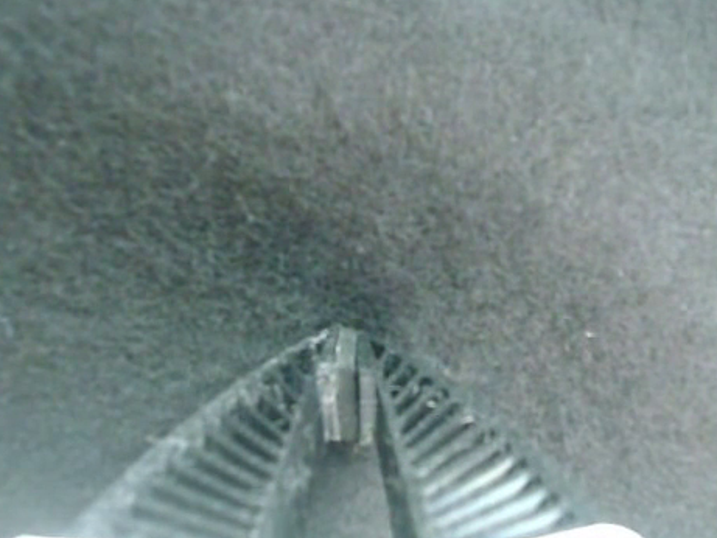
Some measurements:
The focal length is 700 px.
Estimate the distance between the camera and pixel (x=117, y=507). Measure in centimeters.
roughly 9.1 cm
Estimate the distance between the camera and pixel (x=153, y=513). Measure in centimeters.
roughly 9.1 cm
Estimate the distance between the camera and pixel (x=482, y=462). Measure in centimeters.
roughly 9.6 cm
Estimate the distance between the camera and pixel (x=437, y=86). Measure in centimeters.
roughly 14.8 cm
Estimate the distance between the camera and pixel (x=188, y=118). Measure in centimeters.
roughly 13.8 cm
